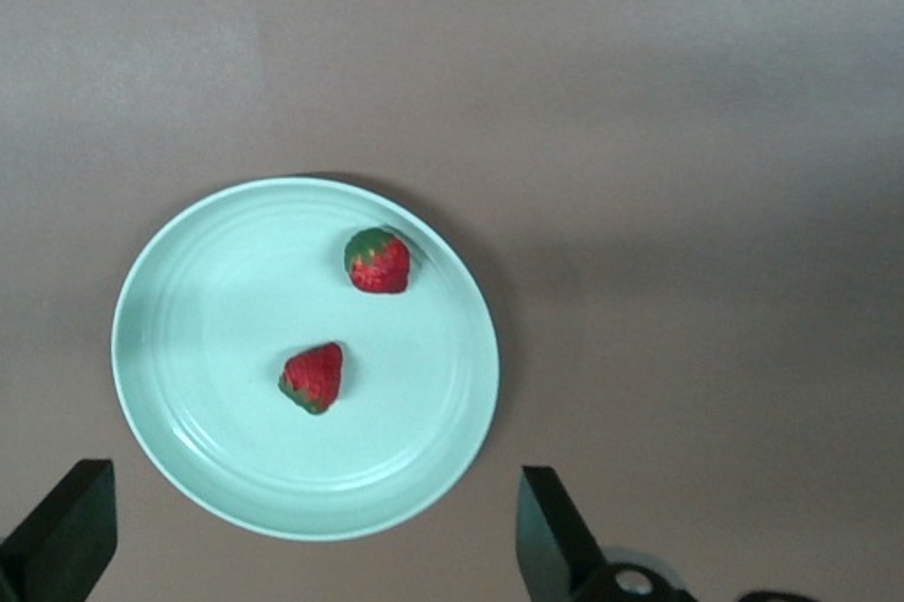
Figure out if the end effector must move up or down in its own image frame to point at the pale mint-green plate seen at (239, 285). Up.
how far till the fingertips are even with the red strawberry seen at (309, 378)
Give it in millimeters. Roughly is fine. About 178 mm.
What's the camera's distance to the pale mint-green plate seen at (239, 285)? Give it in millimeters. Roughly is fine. About 365 mm.
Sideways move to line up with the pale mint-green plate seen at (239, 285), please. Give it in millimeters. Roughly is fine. 55 mm to the left.
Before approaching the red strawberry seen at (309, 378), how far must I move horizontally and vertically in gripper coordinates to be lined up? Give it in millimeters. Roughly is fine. 15 mm to the left / 21 mm down.
